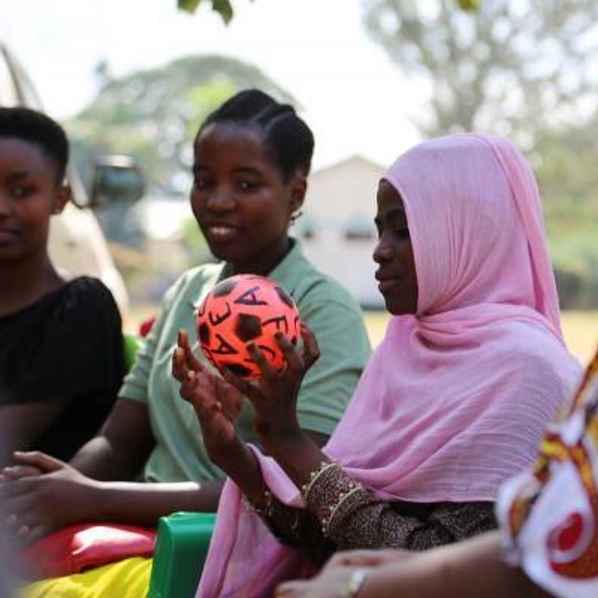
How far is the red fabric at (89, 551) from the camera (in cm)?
327.7
